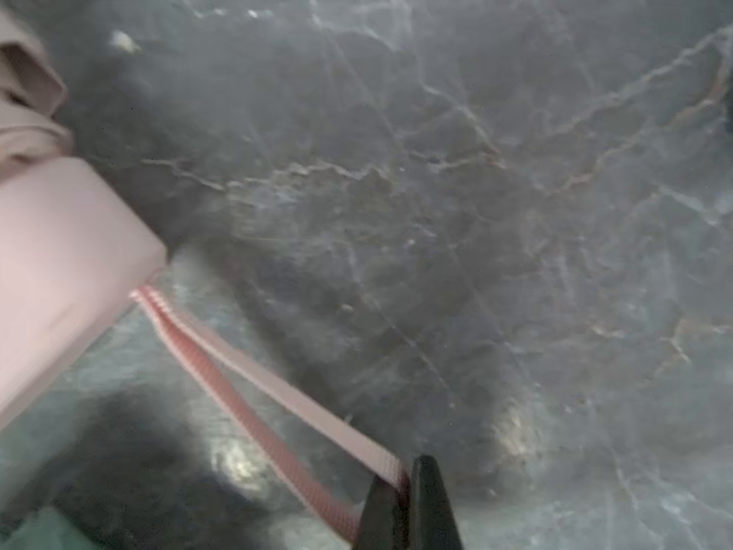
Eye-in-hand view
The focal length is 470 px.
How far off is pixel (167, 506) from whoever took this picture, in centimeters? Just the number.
11.3
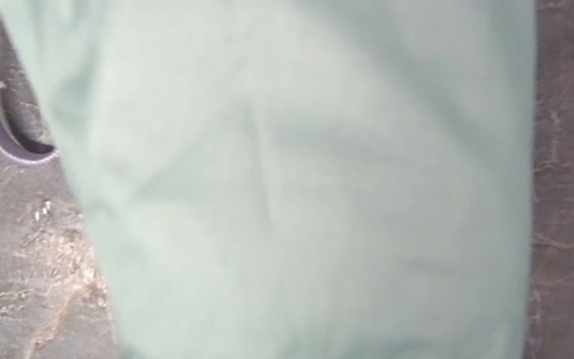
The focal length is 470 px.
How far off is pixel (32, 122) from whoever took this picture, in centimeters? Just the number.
14.3
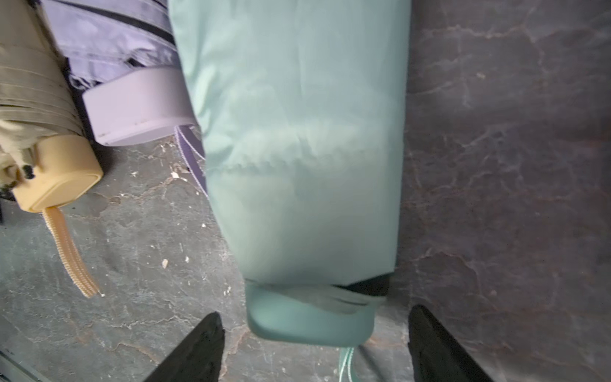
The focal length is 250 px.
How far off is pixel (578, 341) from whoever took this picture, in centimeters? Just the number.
8.9
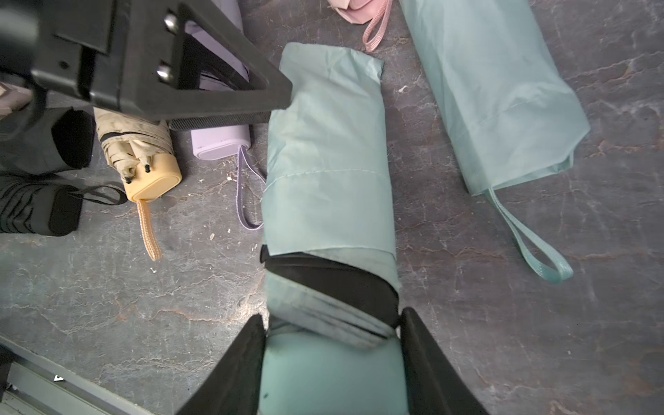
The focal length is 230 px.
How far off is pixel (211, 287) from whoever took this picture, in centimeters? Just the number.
21.9
